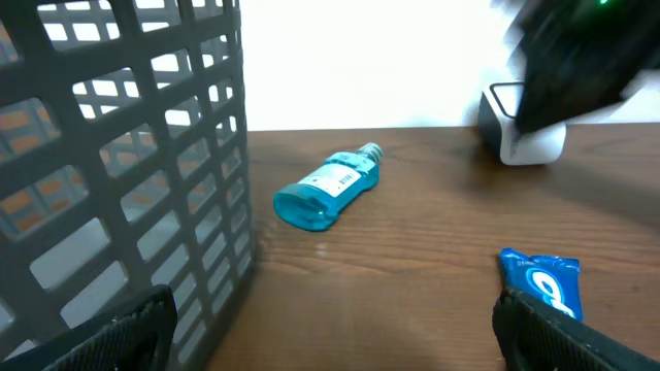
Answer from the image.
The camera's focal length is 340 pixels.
Suppose the blue Oreo pack stays put and the gripper edges right from the camera's view. Does the gap between them shrink?
(a) no (b) yes
=> b
To nest the blue Oreo pack onto the blue mouthwash bottle at (310, 201), which horizontal direction must the blue Oreo pack move as the camera sees it: left or right?
(a) right (b) left
=> b
